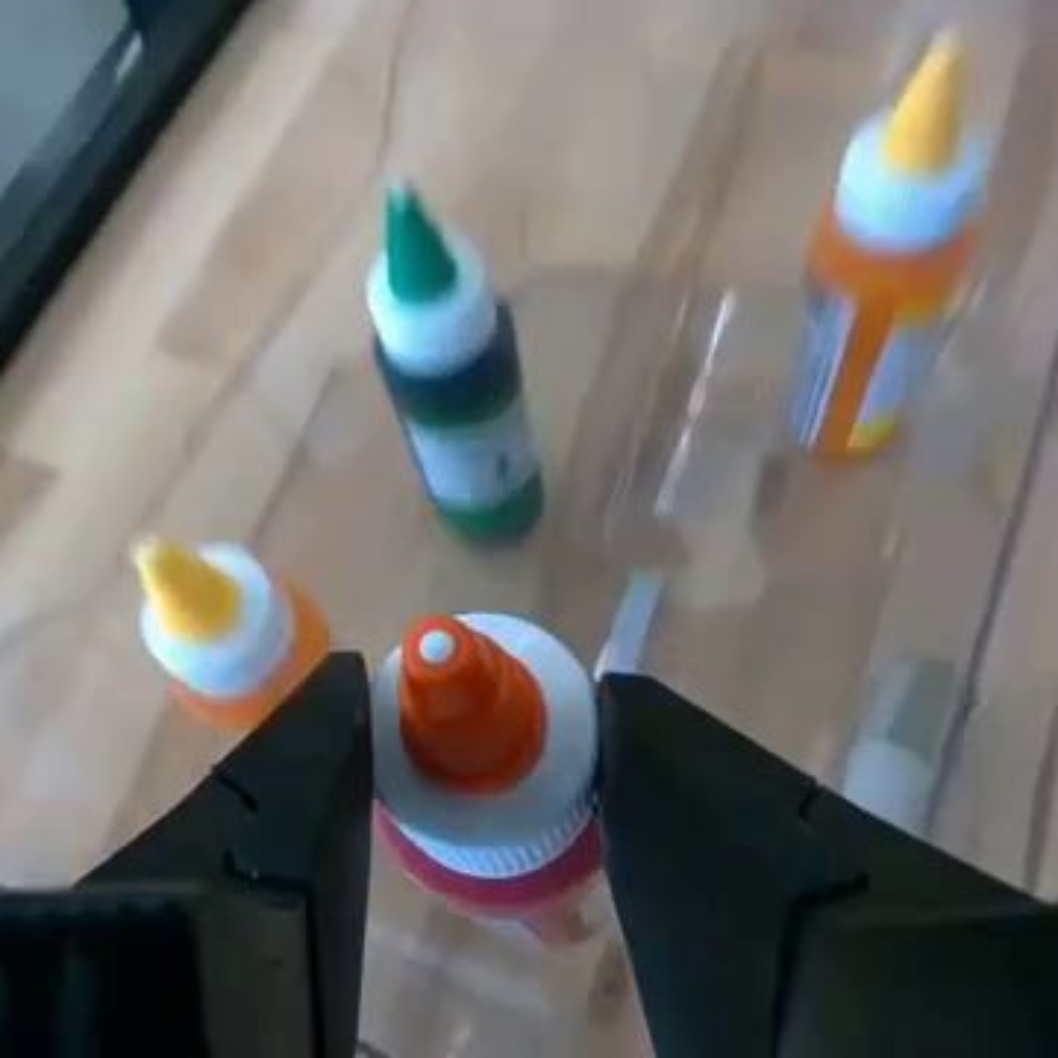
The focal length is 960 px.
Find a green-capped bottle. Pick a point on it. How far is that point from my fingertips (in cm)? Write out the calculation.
Where the fingertips would meet: pixel (497, 704), depth ~ 11.0 cm
Green-capped bottle: pixel (442, 318), depth ~ 20.4 cm
Forward = object depth - fingertip depth = 20.4 - 11.0 = 9.4 cm
Right of the fingertips ~ -0.3 cm
Down from the fingertips ~ -6.6 cm
Straight-line distance = sqrt(forward**2 + right**2 + down**2) = sqrt(9.4**2 + (-0.3)**2 + (-6.6)**2) = 11.5 cm
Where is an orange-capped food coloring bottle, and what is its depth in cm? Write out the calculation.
Position in the image: (891, 245)
Opposite edges: (818, 226), (966, 263)
Size in pixels = sqrt((966 - 818)**2 + (263 - 226)**2) = 153 px
True size ~ 3.2 cm
Distance from the camera = focal length * true size / size in pixels = 960 * 3.2 / 153 = 20.1 cm
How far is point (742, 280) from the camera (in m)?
0.311
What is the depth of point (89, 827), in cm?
27.5
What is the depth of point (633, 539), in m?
0.279
